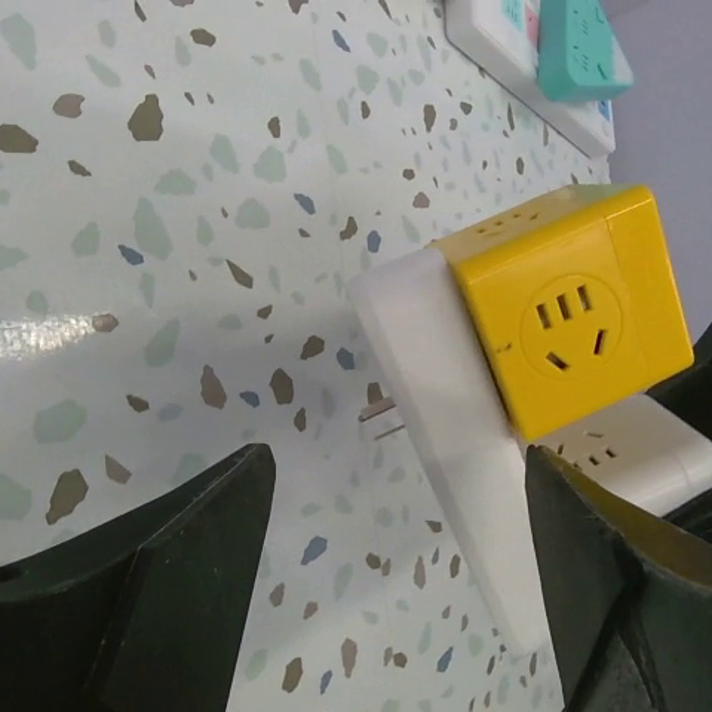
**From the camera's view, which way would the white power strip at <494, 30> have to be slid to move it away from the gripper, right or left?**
Right.

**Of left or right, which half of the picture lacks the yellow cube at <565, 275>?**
Left.

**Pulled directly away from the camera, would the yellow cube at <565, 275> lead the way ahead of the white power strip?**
No.

